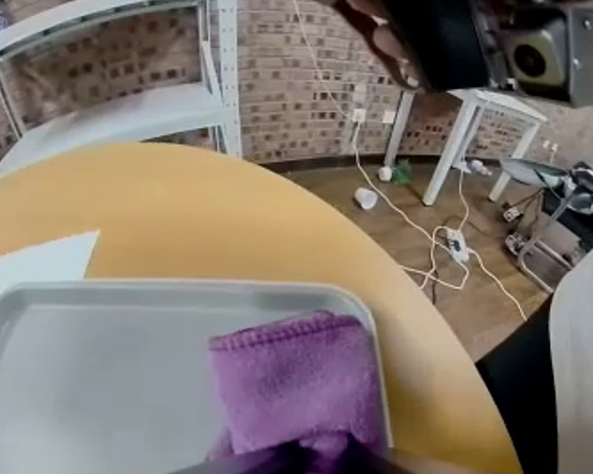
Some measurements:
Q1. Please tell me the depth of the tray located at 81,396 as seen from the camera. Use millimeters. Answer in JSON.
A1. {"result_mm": 107}

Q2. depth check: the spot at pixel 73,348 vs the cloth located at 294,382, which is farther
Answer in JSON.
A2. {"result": "spot at pixel 73,348"}

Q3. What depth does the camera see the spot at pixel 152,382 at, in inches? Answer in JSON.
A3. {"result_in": 4.6}

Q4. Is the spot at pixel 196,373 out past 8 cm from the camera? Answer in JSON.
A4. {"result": true}

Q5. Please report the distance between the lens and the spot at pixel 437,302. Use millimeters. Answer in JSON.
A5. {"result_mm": 1102}

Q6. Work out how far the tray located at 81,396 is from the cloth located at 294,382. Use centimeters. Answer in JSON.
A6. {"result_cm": 12.6}

